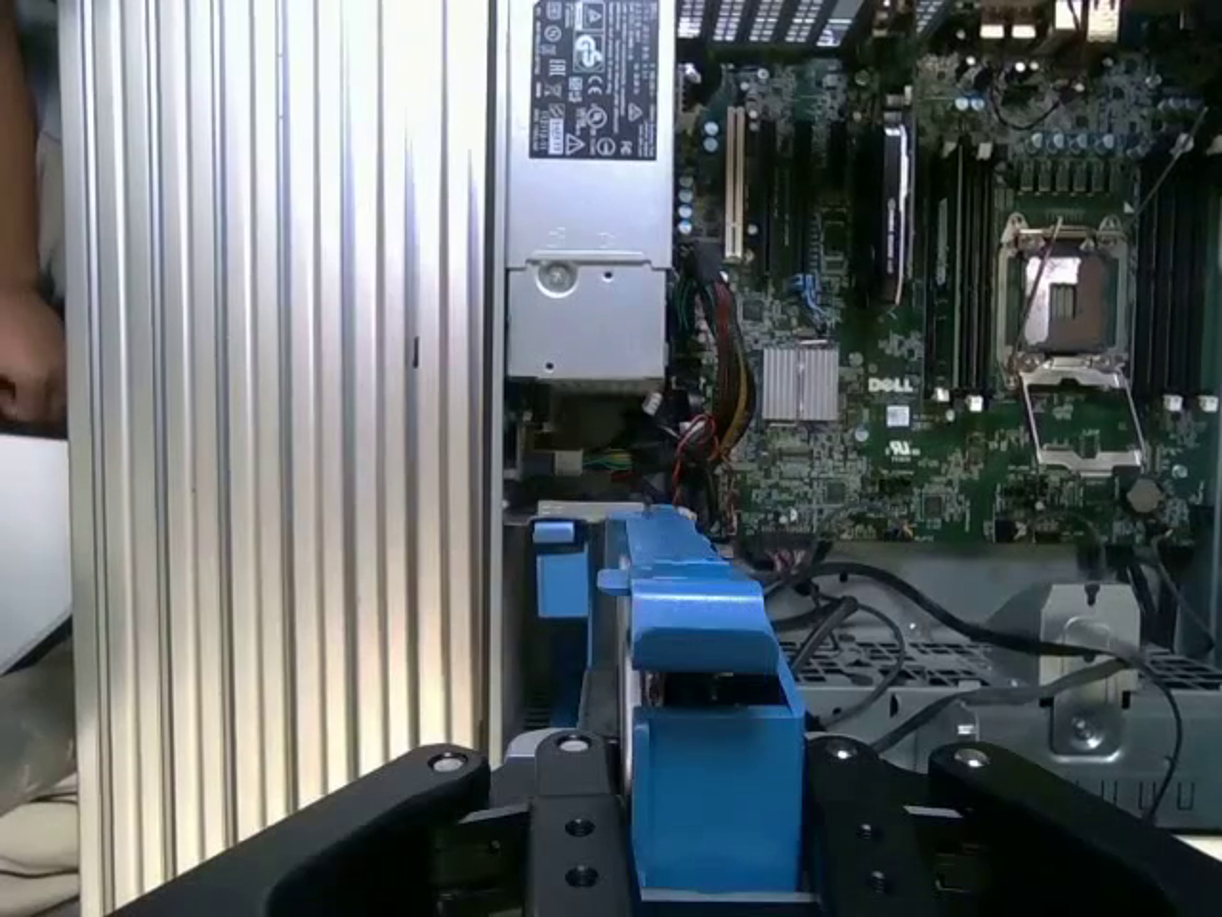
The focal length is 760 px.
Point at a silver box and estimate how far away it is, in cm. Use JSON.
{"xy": [594, 191], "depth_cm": 29.9}
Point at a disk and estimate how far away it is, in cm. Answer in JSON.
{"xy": [697, 726], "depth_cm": 9.6}
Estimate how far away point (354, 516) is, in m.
0.472
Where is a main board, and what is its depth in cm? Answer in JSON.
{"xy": [955, 287], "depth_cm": 41.6}
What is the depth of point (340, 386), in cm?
46.9
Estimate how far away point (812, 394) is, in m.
0.436
